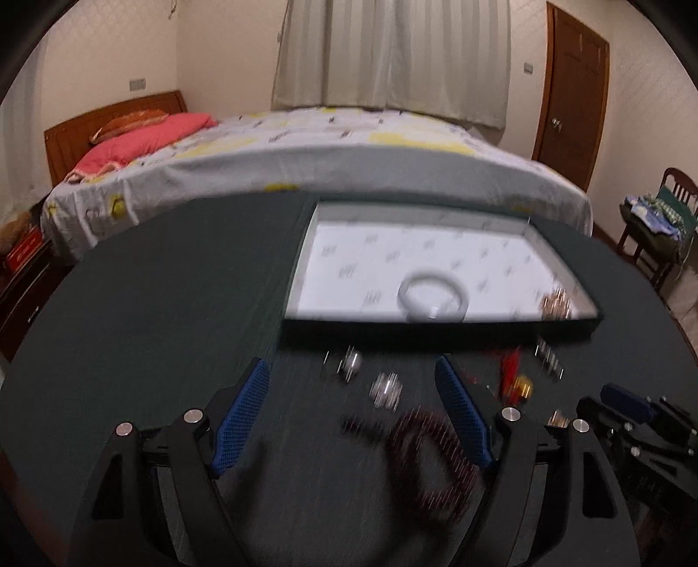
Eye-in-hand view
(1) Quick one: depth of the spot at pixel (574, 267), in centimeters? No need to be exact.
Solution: That's 33cm.
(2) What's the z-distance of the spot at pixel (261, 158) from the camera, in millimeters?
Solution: The depth is 524mm.
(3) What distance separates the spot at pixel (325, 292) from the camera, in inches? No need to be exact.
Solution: 10in or so.
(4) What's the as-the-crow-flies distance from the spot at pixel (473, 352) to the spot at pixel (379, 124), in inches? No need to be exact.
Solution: Just about 38in.
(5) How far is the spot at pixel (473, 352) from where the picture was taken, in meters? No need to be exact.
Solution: 0.21m.
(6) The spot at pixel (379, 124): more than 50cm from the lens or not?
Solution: Yes
